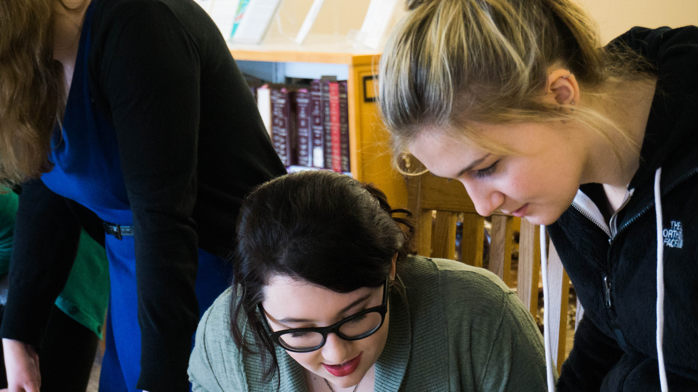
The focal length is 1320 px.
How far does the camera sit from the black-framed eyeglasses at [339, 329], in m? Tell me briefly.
The depth is 1.39m.
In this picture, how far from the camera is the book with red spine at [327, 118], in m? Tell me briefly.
Maybe 2.97m.
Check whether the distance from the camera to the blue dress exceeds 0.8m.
Yes.
